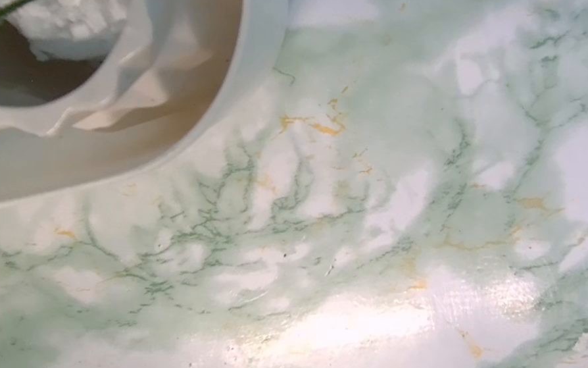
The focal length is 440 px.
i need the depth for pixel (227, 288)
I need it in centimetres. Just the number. 21.8
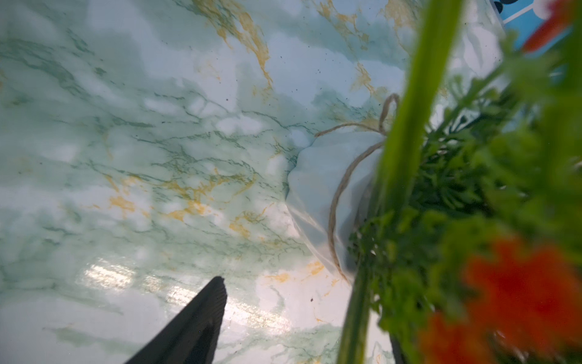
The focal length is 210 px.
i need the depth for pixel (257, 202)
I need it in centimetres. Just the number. 15.8
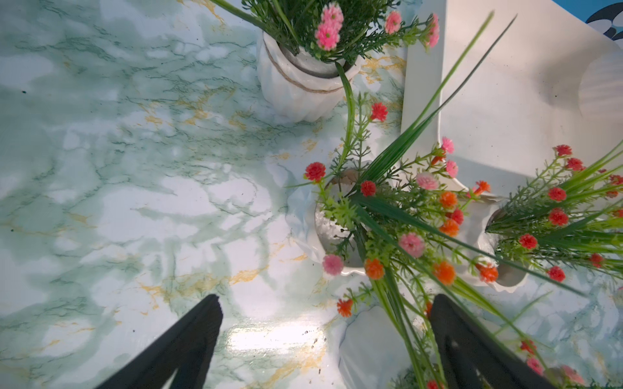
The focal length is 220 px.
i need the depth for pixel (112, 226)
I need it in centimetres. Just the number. 18.5
